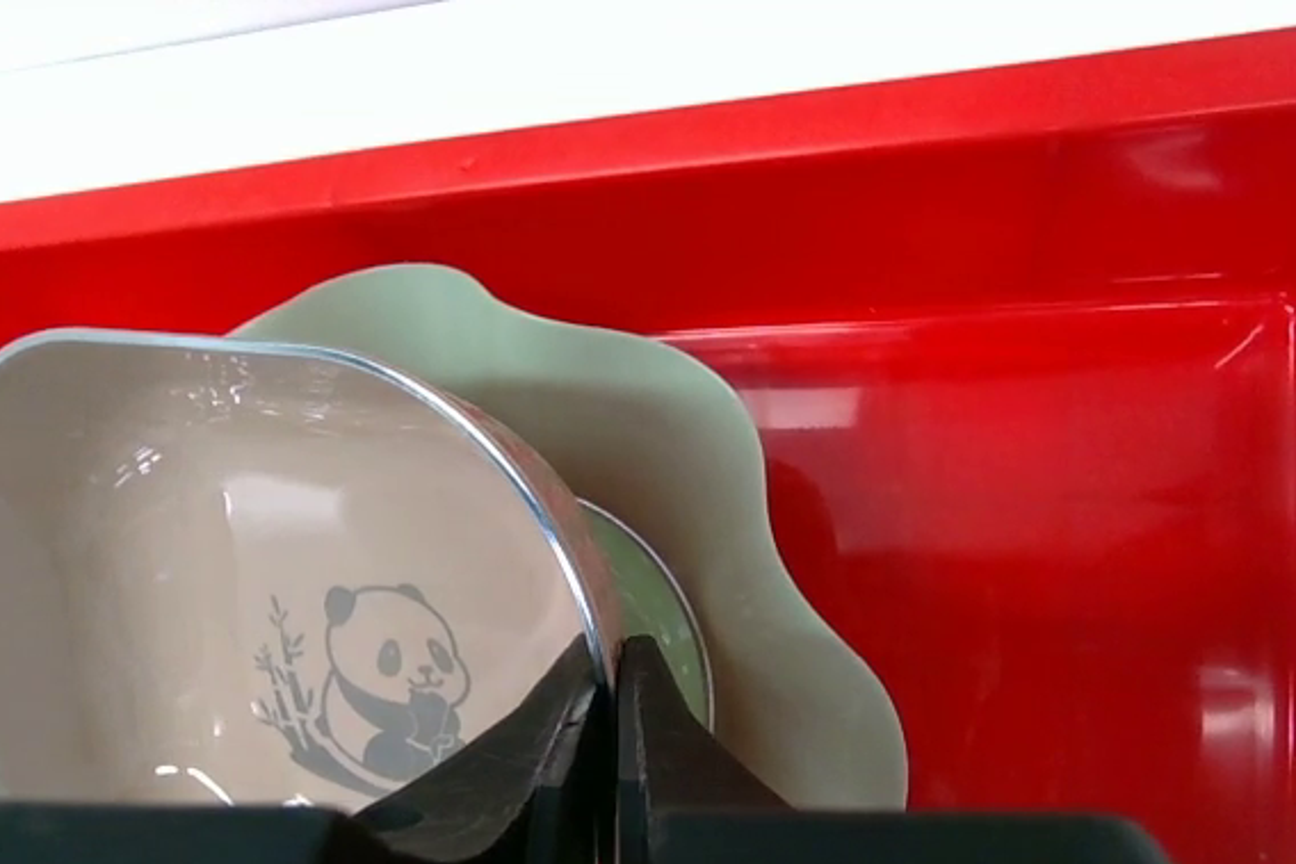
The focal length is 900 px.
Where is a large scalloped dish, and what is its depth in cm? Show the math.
Position in the image: (646, 434)
Edge pixels: (375, 269), (891, 705)
Apparent size = √((891 − 375)² + (705 − 269)²) = 676 px
Physical size ≈ 14.0 cm
Depth = focal length × physical size ÷ apparent size = 900 × 14.0 ÷ 676 = 18.6 cm
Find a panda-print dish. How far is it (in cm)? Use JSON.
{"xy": [256, 571], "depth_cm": 18.5}
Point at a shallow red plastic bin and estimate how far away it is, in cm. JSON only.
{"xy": [1027, 313], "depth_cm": 21.0}
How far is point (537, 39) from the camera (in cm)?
26.7
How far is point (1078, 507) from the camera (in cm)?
20.7
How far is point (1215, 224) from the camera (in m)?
0.168
